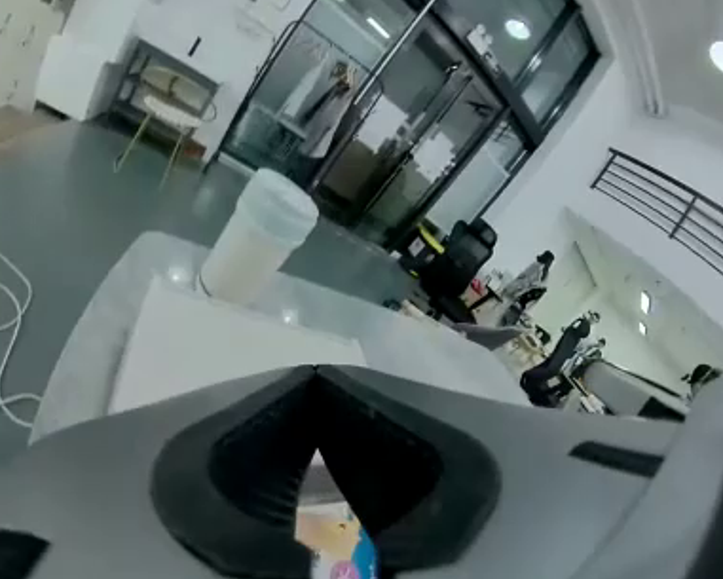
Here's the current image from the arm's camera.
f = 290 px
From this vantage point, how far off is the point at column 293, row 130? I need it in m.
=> 2.35 metres.
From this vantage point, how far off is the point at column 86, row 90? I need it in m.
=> 1.06 metres.
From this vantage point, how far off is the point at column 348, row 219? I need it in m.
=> 3.32 metres.
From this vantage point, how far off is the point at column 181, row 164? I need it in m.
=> 1.79 metres.
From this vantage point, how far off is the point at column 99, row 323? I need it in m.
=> 0.21 metres.
